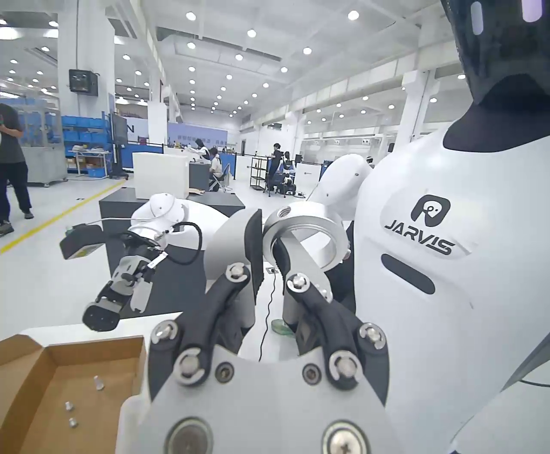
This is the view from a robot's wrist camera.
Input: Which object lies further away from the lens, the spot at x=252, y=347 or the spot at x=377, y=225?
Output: Measured from the camera, the farther of the spot at x=252, y=347 and the spot at x=377, y=225 is the spot at x=252, y=347.
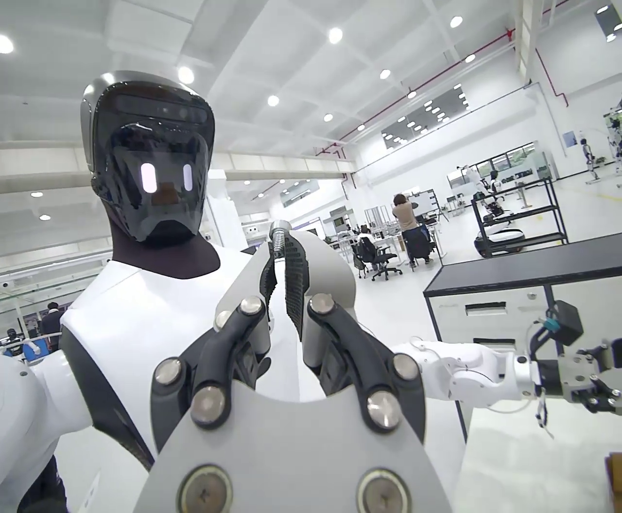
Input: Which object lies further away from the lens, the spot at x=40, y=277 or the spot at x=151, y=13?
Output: Measured from the camera, the farther of the spot at x=40, y=277 and the spot at x=151, y=13 is the spot at x=40, y=277.
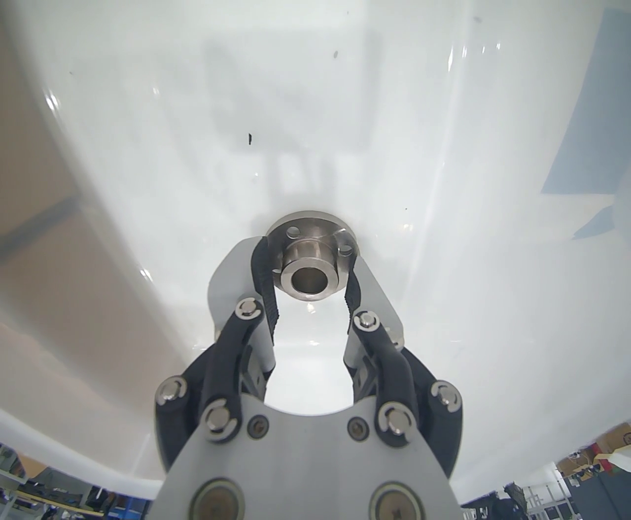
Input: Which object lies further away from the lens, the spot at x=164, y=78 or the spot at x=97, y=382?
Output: Measured from the camera, the farther of the spot at x=164, y=78 and the spot at x=97, y=382 is the spot at x=97, y=382.
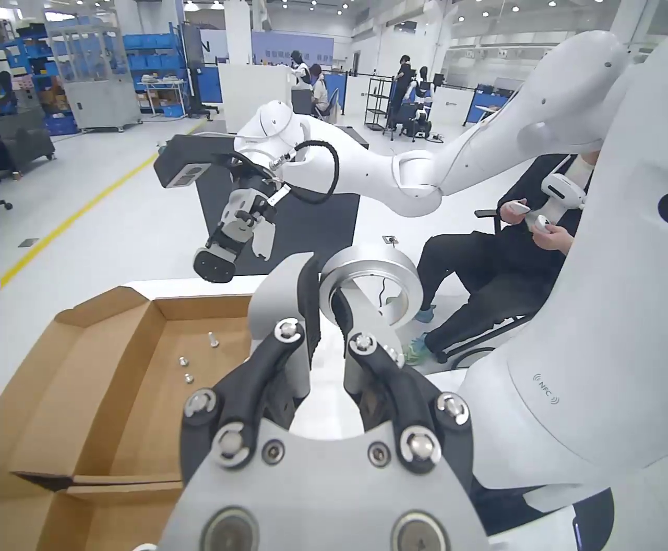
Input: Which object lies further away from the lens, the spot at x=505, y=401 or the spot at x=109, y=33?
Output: Measured from the camera, the farther of the spot at x=505, y=401 and the spot at x=109, y=33 is the spot at x=109, y=33.
